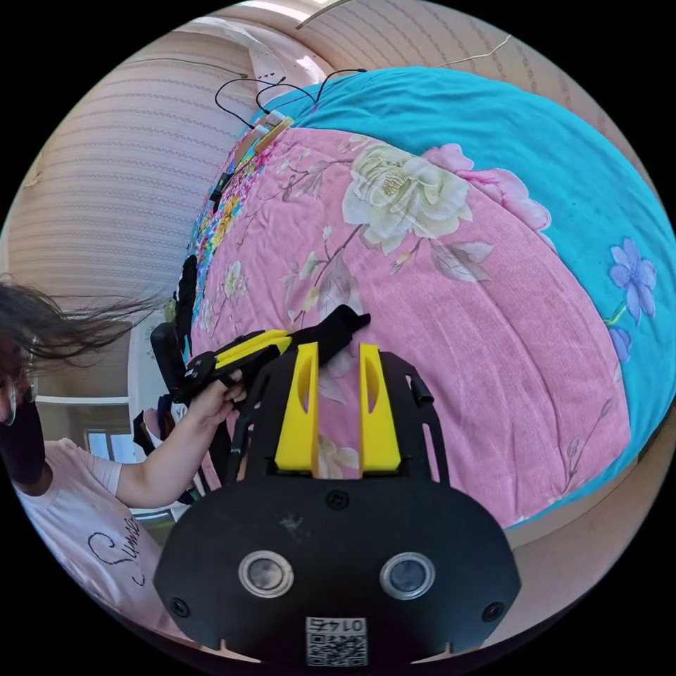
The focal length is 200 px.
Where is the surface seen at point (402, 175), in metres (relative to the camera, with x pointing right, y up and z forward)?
(0.086, 0.229, 0.202)

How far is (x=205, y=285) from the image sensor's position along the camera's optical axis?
810mm

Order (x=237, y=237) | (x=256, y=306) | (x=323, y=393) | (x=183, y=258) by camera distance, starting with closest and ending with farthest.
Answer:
(x=323, y=393) < (x=256, y=306) < (x=237, y=237) < (x=183, y=258)

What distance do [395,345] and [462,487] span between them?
6.87 inches

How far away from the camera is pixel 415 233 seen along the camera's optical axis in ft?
0.650

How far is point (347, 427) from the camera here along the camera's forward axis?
25.0 centimetres

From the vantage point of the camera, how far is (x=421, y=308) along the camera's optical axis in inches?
7.71

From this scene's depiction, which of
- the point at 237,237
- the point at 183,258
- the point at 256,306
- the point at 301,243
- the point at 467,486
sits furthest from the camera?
the point at 183,258

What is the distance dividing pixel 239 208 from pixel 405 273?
0.754 meters

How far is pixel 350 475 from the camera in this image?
23.8 centimetres

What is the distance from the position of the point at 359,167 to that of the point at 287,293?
26.2 cm

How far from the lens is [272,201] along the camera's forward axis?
1.375 ft

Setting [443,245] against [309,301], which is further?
[309,301]

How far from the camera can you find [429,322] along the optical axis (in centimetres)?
19.1

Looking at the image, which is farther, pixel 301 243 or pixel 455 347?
pixel 301 243

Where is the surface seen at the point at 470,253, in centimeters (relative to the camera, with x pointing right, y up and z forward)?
(13.1, 9.1, 15.9)

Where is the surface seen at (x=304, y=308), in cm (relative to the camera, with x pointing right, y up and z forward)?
(-5.7, 5.9, 32.1)

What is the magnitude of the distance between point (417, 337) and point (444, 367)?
4.2 centimetres

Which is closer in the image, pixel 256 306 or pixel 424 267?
pixel 424 267

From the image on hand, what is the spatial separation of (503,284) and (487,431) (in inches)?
5.39

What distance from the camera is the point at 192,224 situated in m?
1.522

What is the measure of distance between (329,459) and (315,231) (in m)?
0.374

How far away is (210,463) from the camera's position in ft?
2.821
